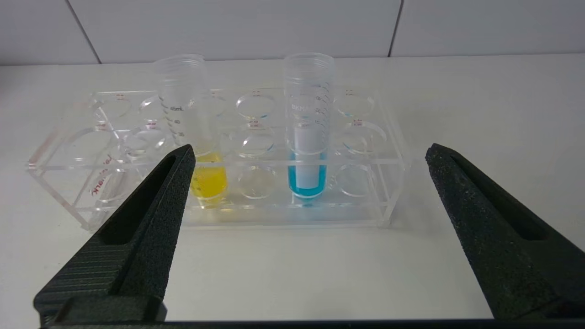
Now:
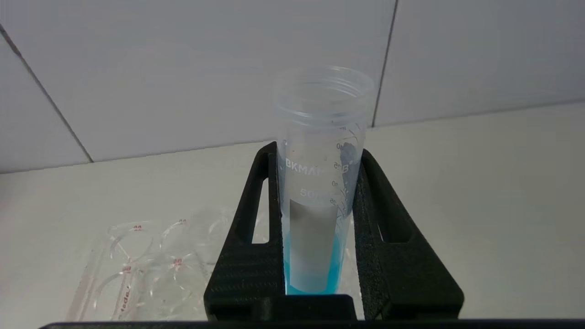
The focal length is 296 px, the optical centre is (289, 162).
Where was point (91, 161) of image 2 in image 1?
[99, 62]
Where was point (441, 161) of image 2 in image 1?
[454, 95]
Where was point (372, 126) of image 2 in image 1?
[388, 56]
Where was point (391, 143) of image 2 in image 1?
[403, 74]
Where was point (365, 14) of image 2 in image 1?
out of view
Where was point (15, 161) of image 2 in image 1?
[25, 53]
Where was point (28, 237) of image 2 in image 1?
[30, 119]
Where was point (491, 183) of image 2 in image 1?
[504, 119]
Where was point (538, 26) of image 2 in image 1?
out of view
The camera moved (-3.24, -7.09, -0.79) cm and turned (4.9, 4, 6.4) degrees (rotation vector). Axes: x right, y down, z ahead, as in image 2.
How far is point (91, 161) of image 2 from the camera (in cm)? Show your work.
In image 1: (99, 62)
Lens distortion: small
Corrected for the turn = (99, 62) rotated by (-4.9, -4, -6.4) degrees = (64, 109)
Shift in y = 109 − 161 = -52 px
Pixels from centre = 109 − 162 = -53 px
Depth = (focal length × move down − pixels from centre × move ahead) ÷ shift = (296 × (-7.09) − (-53) × (-0.79)) ÷ (-52) = (-2098.64 − 41.87) ÷ (-52) = -2140.51 ÷ (-52) = 41.2 cm
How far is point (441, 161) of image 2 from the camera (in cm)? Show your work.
In image 1: (454, 95)
Lens distortion: small
Corrected for the turn = (454, 95) rotated by (-4.9, -4, -6.4) degrees = (419, 107)
Shift in y = 107 − 161 = -54 px
Pixels from centre = 107 − 162 = -55 px
Depth = (focal length × move down − pixels from centre × move ahead) ÷ shift = (296 × (-7.09) − (-55) × (-0.79)) ÷ (-54) = (-2098.64 − 43.45) ÷ (-54) = -2142.09 ÷ (-54) = 39.7 cm
